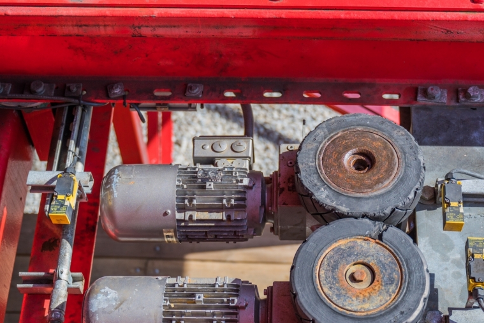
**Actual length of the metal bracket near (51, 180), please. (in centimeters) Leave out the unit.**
17

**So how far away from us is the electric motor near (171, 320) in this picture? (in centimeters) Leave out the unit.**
227

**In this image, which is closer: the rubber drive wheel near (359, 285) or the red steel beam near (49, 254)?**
rubber drive wheel

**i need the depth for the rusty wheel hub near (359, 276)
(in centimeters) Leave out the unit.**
216

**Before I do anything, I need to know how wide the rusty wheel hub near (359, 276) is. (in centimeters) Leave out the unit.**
19

